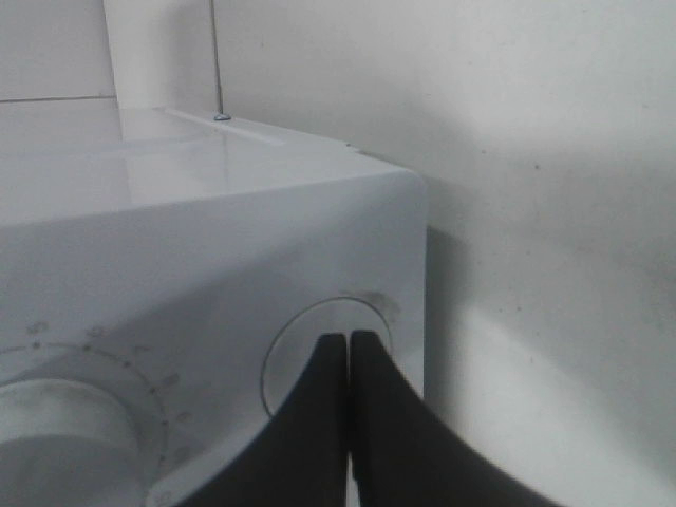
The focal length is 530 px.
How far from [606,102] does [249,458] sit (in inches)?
3.65

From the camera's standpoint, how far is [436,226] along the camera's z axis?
0.508 feet

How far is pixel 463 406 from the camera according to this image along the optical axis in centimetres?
15.4

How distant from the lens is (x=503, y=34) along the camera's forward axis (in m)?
0.128

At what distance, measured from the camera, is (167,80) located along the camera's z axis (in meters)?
0.445

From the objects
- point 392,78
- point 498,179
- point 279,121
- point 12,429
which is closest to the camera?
point 12,429

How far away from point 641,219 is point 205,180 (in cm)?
8.9

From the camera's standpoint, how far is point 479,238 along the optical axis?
0.141 m

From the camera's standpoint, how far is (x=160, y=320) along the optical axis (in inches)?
4.06

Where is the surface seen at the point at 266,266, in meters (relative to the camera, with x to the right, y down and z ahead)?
(-0.015, 0.007, 0.110)

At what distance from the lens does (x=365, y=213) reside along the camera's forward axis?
4.66 inches

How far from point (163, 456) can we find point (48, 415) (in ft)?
0.101

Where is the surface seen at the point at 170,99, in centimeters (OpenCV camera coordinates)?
(-14.3, -11.4, 45.0)

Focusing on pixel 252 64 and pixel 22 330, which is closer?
pixel 22 330

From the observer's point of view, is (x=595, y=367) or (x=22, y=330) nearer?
(x=22, y=330)

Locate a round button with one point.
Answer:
(297, 372)

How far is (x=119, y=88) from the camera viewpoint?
0.714 m

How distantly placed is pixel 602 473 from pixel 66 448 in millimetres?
106
